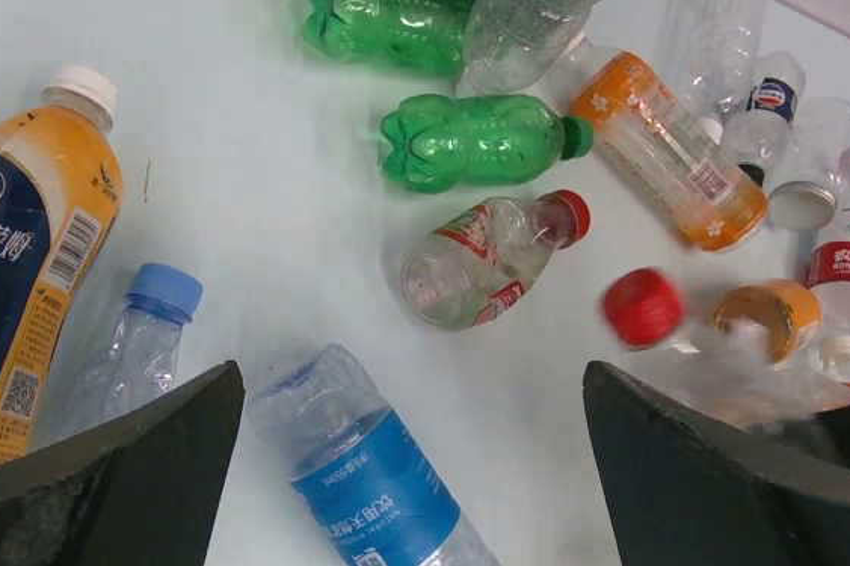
Keeping the gripper fixed, to line up with it the dark-labelled orange bottle located at (11,270) would have to be pushed in this view to the right.
Horizontally, the gripper falls on this side of the small red-capped bottle located at (491,254) in the photo: left
To place the blue-labelled bottle located at (375,491) at the dark-labelled orange bottle located at (11,270), the robot would have to move it horizontally to the left in the image.
Considering only the image's vertical axis, the way the blue-labelled bottle located at (375,491) lies from the small red-capped bottle located at (491,254) is down.
Pushing the dark-labelled orange bottle located at (11,270) to the small red-capped bottle located at (491,254) moves it, in depth from the camera, farther
